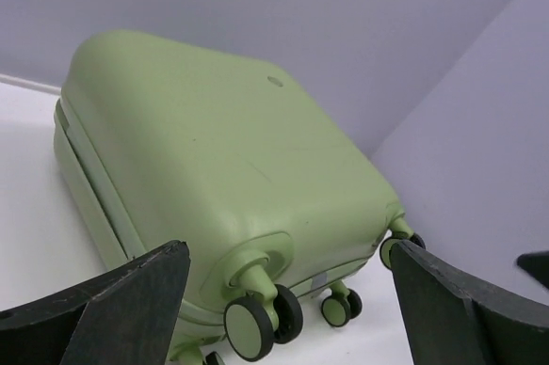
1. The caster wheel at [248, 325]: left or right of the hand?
Left.
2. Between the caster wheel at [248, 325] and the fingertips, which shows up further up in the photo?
The fingertips.
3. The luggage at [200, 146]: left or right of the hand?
Left.
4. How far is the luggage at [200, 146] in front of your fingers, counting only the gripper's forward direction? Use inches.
7.8 in.
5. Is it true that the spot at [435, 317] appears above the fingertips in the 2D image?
No.
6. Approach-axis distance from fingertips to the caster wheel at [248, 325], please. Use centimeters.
3.4 cm.
